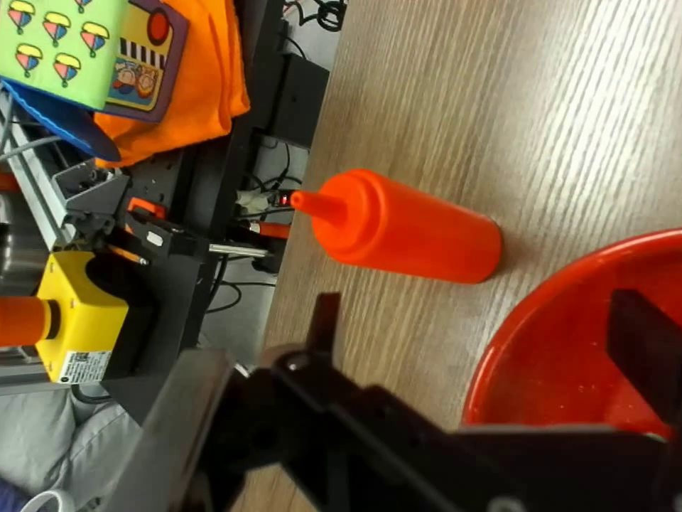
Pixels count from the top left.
Q: Tell me the distance from the camera to the bowl located at (570,319).
[A] 18.3 cm [B] 49.7 cm [C] 30.2 cm
A: [A]
Q: Tell me the distance from the camera to the point at (177,489).
[A] 8.2 cm [B] 4.7 cm [C] 14.3 cm
A: [A]
Q: Tell me the distance from the camera to the point at (206,141).
[A] 21.6 cm [B] 39.9 cm [C] 73.8 cm [D] 11.7 cm
A: [B]
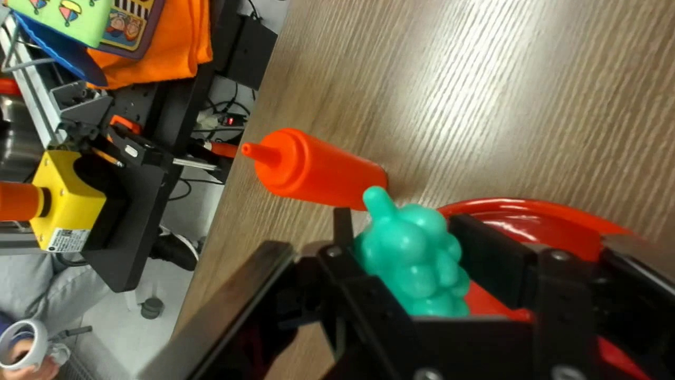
Q: Tell me the distance from the camera to the point at (152,163).
[A] 33.3 cm [B] 18.9 cm
A: [A]
Q: Tell me the distance from the camera to the toy grapes located at (414,253).
[A] 10.3 cm [B] 15.5 cm
A: [B]
Q: Tell me the distance from the camera to the point at (283,160).
[A] 77.4 cm [B] 18.8 cm [C] 9.2 cm [D] 38.1 cm
A: [B]
